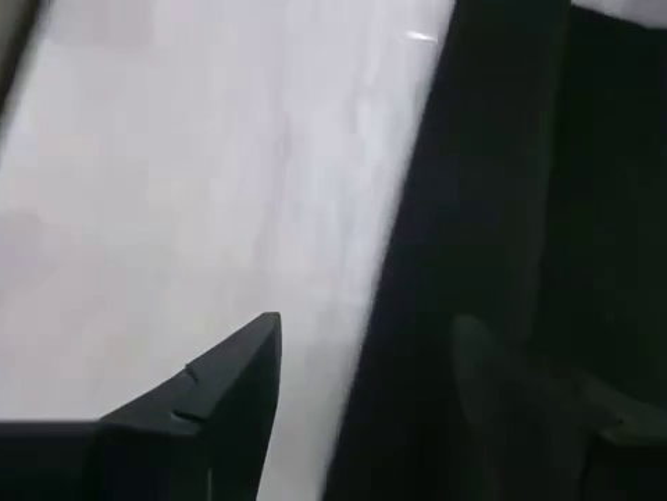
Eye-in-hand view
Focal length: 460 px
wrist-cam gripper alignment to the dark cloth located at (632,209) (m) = 0.118 to the right, 0.006 up
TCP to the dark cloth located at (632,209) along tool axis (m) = 0.088
